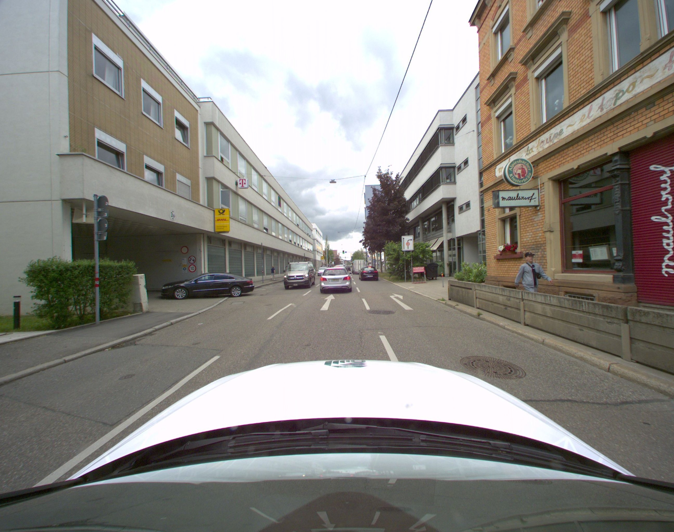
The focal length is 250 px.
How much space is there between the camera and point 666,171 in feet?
15.3

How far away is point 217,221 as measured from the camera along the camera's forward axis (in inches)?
699

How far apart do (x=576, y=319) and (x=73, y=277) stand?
1169 cm

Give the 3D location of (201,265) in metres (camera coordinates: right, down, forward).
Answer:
(-9.90, 0.07, 17.80)

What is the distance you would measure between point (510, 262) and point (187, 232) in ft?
61.4

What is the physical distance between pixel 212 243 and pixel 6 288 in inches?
432

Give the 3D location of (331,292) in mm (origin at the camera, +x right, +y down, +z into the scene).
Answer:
(-568, 1591, 14269)

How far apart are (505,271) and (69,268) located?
13453 mm

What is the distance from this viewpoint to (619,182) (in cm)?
531

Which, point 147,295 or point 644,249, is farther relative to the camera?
point 147,295

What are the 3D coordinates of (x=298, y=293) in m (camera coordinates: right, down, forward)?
(-2.48, 1.67, 14.52)

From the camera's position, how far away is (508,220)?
9.26m

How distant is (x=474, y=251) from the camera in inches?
893

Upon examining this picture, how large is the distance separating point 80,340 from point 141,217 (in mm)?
8261

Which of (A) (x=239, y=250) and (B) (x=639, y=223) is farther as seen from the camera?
(A) (x=239, y=250)

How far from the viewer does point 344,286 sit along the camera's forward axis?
13624 mm

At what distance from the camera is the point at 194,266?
17801mm

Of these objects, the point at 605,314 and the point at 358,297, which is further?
the point at 358,297

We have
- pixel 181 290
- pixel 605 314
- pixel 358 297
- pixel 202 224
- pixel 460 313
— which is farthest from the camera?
pixel 202 224

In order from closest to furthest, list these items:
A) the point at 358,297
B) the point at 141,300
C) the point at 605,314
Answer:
the point at 605,314
the point at 141,300
the point at 358,297

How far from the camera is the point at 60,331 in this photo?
21.2 feet

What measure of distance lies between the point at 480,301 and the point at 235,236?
19.3 metres

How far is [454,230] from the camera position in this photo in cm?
2311
